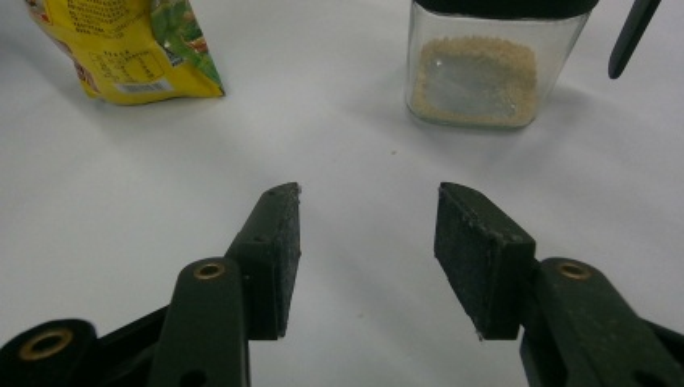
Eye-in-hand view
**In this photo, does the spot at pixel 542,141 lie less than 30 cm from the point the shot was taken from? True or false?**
true

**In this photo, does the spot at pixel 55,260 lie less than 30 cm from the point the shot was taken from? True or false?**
true

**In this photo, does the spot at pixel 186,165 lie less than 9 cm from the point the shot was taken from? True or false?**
false

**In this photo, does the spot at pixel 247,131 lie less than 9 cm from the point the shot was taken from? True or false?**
false

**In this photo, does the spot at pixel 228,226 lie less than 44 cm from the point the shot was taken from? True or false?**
true

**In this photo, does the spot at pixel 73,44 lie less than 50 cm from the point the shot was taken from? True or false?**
true

